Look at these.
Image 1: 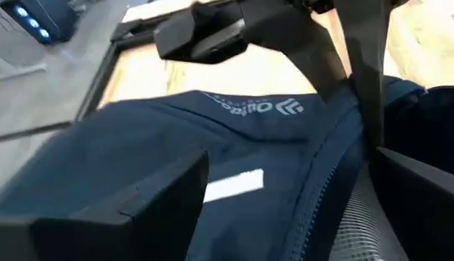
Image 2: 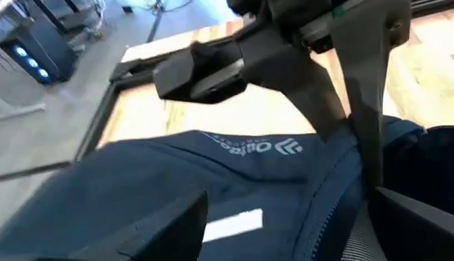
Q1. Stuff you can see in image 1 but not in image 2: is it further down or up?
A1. down

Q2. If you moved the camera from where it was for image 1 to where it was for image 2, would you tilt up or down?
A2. up

